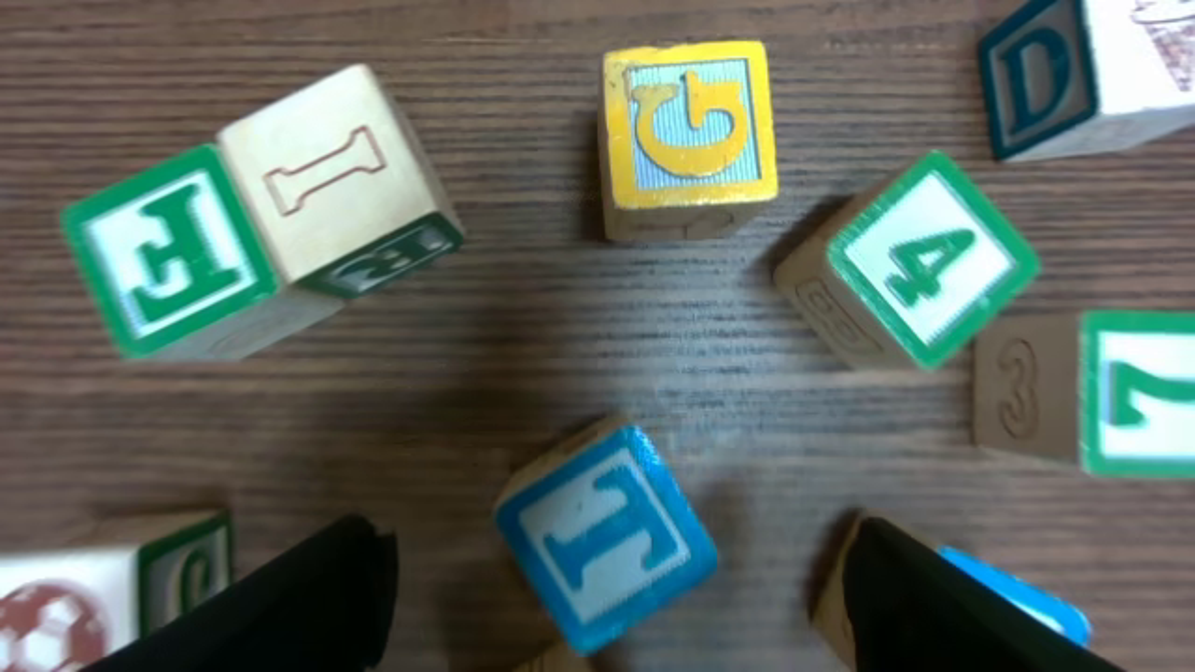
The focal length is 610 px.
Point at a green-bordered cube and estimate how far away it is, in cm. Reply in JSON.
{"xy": [1085, 374], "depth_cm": 10.7}
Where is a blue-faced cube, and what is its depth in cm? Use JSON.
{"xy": [611, 544], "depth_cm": 10.3}
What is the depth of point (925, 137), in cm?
14.0
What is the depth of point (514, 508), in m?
0.104
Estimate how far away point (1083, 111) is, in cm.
11.4
